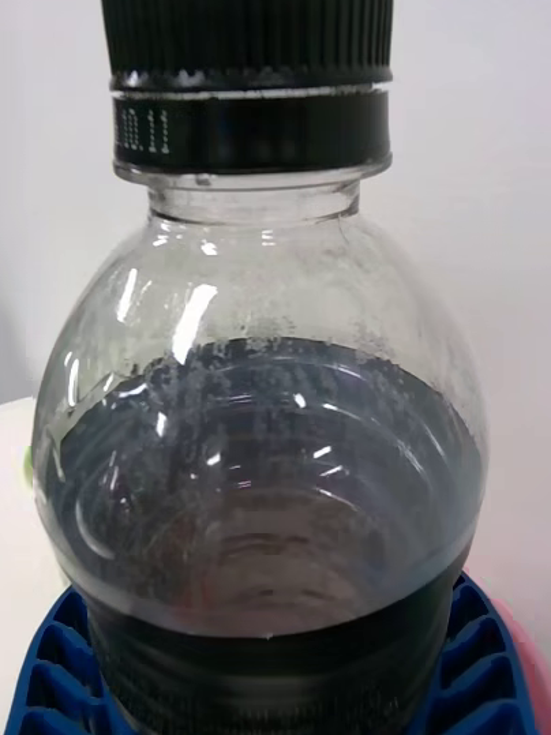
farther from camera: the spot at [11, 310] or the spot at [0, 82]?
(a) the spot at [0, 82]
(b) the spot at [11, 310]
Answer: (b) the spot at [11, 310]
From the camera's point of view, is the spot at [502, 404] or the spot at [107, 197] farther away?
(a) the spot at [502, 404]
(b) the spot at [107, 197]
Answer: (b) the spot at [107, 197]
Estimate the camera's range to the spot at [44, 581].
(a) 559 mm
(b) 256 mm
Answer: (a) 559 mm
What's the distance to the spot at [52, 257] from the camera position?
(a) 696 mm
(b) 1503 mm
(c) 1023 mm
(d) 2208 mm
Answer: (a) 696 mm
